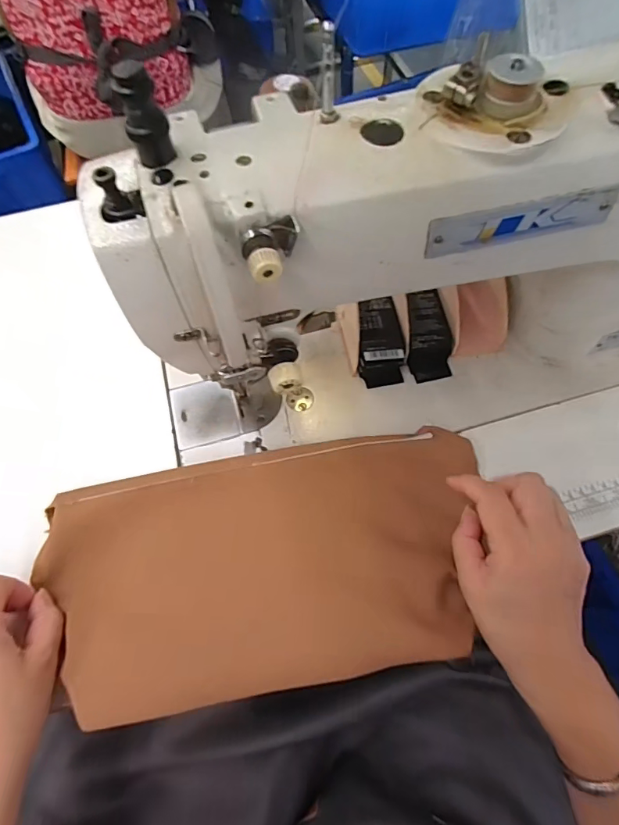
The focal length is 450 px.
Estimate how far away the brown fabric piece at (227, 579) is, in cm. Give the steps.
Edge pixels: (33, 585), (465, 498)
Real size ≈ 32.5 cm
Apparent size = √((465 - 33)² + (585 - 498)²) = 441 px
Depth = focal length · real size / apparent size = 450 · 32.5 / 441 = 33.2 cm
